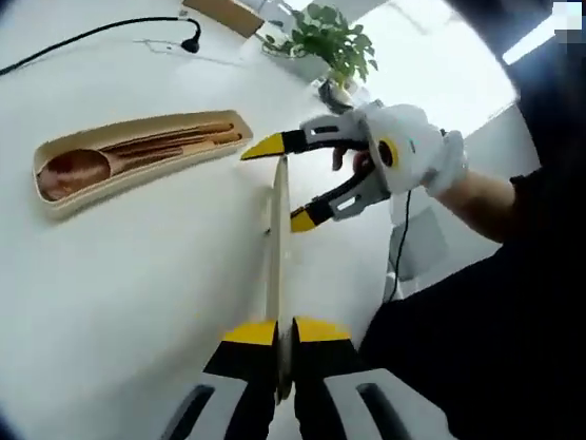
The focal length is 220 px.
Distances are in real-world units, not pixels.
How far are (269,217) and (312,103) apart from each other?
58.5cm

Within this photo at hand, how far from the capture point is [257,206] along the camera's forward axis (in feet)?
0.796

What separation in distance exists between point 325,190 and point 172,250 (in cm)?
30.2

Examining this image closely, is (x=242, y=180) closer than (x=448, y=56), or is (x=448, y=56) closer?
(x=242, y=180)

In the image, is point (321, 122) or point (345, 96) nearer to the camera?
point (321, 122)

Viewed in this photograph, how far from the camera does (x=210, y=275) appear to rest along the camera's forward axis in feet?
0.535

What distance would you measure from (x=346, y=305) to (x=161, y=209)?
0.822ft

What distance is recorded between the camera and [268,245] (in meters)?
0.228

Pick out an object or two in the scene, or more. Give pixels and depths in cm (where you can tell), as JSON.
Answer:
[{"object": "potted plant", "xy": [333, 44], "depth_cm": 66.1}, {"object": "cream case lid", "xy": [275, 246]}, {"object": "cardboard box", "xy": [221, 8]}, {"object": "plug", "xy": [190, 44], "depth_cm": 27.2}, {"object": "white table", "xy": [111, 298], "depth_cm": 9.7}, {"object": "wooden spoon", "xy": [72, 169]}]

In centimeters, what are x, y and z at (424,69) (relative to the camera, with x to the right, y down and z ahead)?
(137.1, -156.2, 162.2)

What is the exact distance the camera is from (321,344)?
7.7 centimetres

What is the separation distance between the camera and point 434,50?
144.9 cm

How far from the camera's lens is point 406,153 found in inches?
5.62

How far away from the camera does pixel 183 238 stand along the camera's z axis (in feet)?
0.522

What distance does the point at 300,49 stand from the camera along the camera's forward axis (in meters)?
0.665

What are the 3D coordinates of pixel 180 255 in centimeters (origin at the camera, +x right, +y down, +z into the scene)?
(-8.4, 2.7, 15.2)

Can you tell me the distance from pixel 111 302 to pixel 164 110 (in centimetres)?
20.1
